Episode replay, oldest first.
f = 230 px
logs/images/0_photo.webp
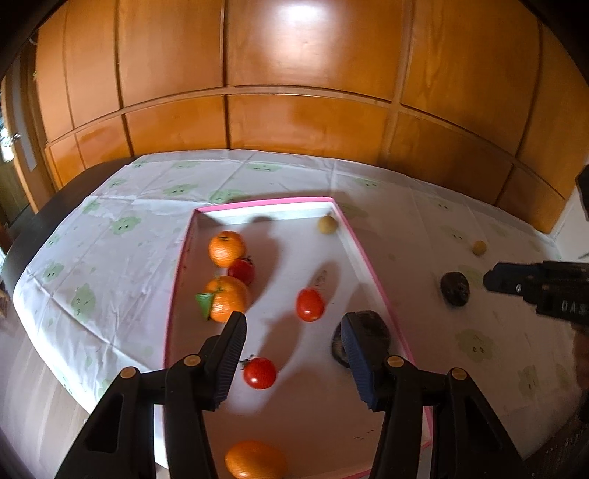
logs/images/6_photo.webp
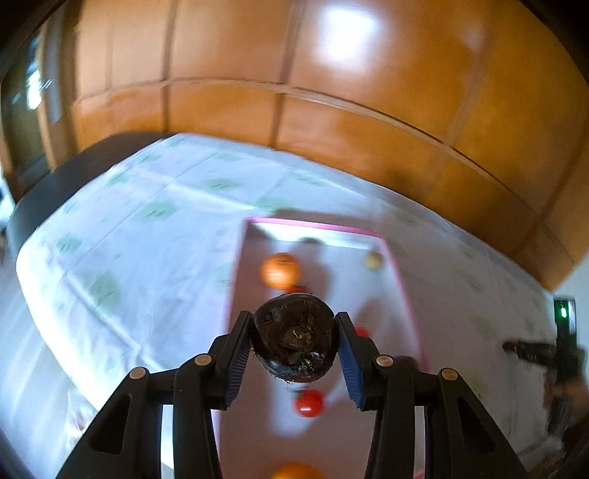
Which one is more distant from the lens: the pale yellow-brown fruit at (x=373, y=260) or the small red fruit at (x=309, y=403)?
I think the pale yellow-brown fruit.
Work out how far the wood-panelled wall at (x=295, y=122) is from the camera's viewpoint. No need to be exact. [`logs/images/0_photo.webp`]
About 44 cm.
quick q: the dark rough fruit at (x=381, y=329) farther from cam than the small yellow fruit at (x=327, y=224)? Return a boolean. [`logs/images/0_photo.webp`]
false
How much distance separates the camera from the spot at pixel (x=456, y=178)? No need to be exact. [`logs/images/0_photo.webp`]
That's 43 cm.
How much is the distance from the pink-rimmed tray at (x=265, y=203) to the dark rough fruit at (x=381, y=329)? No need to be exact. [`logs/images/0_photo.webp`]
~20 cm
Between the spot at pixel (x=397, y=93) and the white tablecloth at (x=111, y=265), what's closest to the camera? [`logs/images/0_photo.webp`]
That would be the white tablecloth at (x=111, y=265).
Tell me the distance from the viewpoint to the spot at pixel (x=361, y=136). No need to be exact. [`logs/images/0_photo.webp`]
Around 44 cm.
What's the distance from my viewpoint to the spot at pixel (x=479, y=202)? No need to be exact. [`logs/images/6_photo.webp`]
40 cm or so.
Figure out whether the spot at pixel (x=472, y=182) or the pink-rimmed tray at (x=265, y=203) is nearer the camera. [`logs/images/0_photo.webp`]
The pink-rimmed tray at (x=265, y=203), by the look of it.
